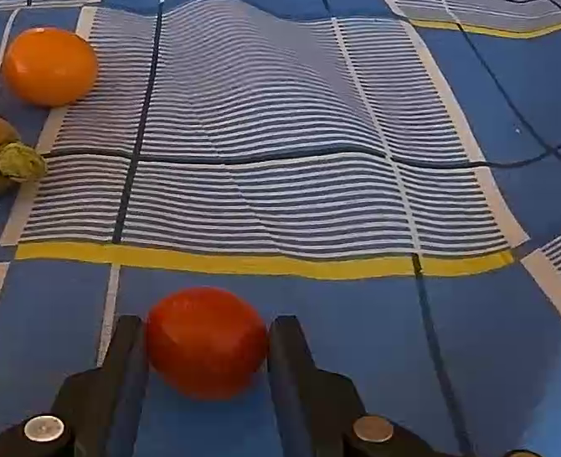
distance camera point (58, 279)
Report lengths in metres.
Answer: Estimated at 0.144 metres.
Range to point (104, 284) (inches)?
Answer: It's roughly 5.7 inches from the lens.
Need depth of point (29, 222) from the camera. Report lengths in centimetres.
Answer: Estimated at 15.7 centimetres.
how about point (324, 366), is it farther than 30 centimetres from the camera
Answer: No.
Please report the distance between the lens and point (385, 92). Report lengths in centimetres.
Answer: It's about 22.1 centimetres away.
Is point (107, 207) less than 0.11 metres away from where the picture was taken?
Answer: No.
